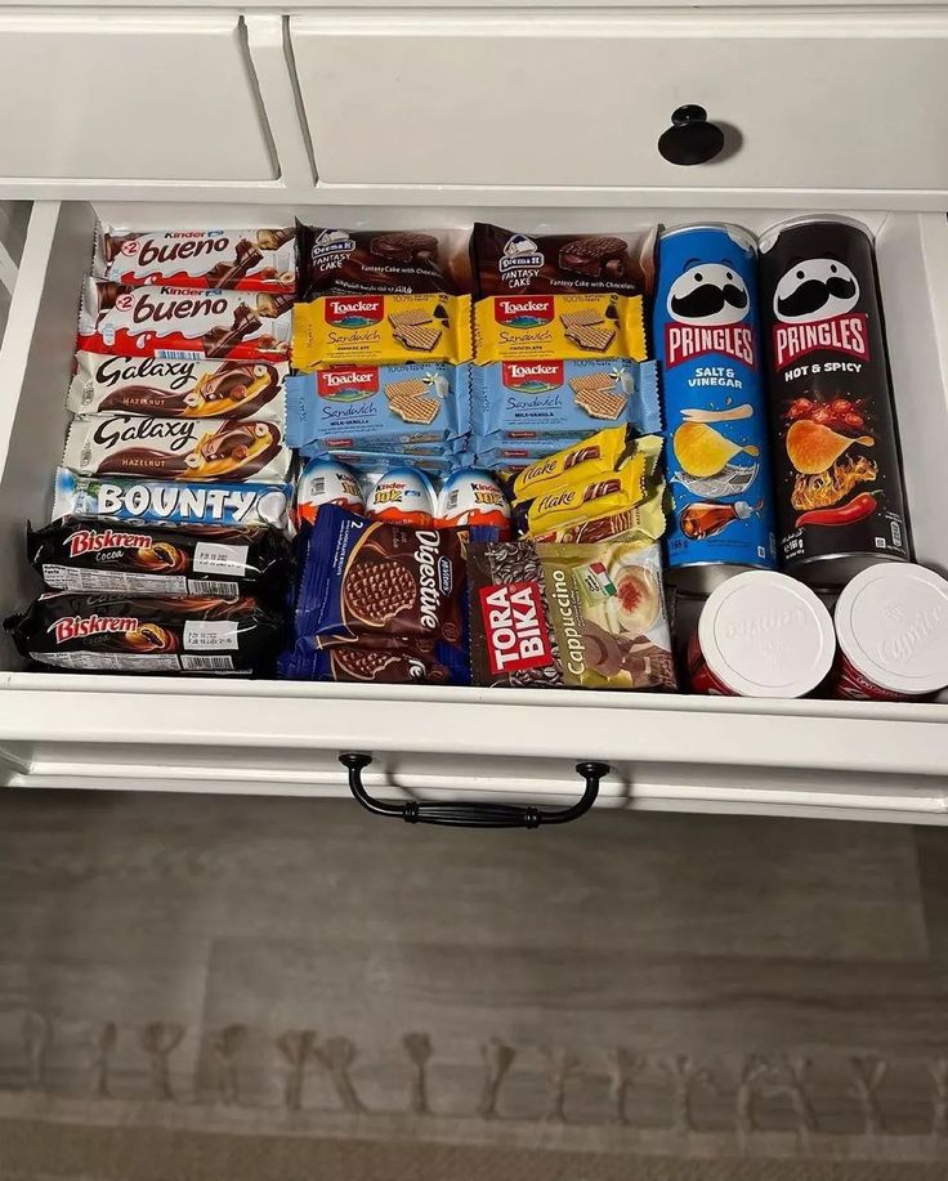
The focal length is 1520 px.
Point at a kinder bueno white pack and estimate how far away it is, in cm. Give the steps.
Pixel: (184, 321)
Opposite edges: (79, 318), (290, 326)
Size in the image = √((290 - 79)² + (326 - 318)²) = 211 px
Real size ≈ 13.7 cm
Depth = focal length × real size / size in the image = 1520 × 13.7 / 211 = 98.7 cm
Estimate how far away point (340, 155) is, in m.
0.871
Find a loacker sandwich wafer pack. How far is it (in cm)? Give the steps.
Pixel: (562, 398)
Opposite edges: (473, 403), (657, 394)
Size in the image = √((657 - 473)² + (403 - 394)²) = 184 px
Real size ≈ 11.5 cm
Depth = focal length × real size / size in the image = 1520 × 11.5 / 184 = 95.0 cm
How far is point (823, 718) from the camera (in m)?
0.798
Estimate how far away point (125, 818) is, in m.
1.179
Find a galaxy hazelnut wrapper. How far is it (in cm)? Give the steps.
Pixel: (177, 448)
Opposite edges: (66, 443), (290, 453)
Size in the image = √((290 - 66)² + (453 - 443)²) = 224 px
Real size ≈ 14.2 cm
Depth = focal length × real size / size in the image = 1520 × 14.2 / 224 = 96.4 cm
